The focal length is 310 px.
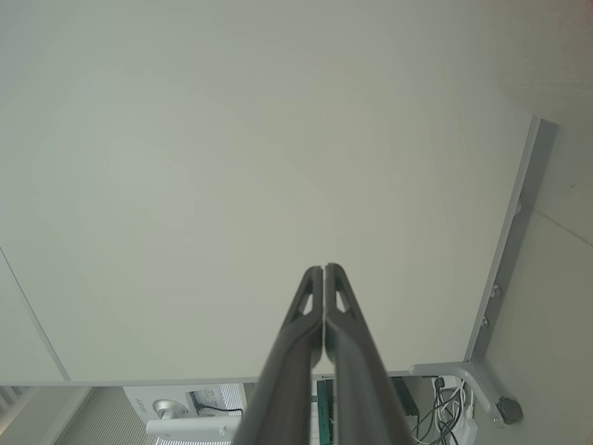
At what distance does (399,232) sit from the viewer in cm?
66.2

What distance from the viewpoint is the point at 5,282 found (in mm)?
704

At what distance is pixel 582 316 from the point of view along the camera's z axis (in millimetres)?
511

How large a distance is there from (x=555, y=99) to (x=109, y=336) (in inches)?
36.64

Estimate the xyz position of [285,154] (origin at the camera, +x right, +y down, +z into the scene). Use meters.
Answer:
(-0.021, -0.132, 0.597)

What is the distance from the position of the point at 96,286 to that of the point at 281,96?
582 mm

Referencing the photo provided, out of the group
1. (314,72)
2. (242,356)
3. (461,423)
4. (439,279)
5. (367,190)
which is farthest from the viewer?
(461,423)

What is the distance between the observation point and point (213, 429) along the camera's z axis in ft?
3.489

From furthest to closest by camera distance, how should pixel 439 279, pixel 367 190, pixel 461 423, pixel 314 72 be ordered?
pixel 461 423, pixel 439 279, pixel 367 190, pixel 314 72

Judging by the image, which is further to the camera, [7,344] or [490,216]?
[7,344]

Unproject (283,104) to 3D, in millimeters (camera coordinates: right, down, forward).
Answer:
(-23, -216, 561)

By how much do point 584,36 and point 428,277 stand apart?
0.615m

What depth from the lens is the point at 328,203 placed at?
636 millimetres

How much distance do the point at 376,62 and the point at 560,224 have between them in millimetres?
481

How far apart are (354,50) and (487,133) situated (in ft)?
1.012

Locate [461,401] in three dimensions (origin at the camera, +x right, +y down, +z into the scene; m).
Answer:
(0.526, 0.573, 0.926)

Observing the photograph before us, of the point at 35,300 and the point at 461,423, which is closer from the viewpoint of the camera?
the point at 35,300

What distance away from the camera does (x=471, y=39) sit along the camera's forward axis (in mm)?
510

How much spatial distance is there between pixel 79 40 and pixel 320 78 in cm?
41.3

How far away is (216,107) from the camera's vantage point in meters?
0.565

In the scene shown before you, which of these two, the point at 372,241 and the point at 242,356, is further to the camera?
the point at 242,356

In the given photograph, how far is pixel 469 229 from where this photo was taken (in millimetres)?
659

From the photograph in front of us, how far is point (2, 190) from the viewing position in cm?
62.5
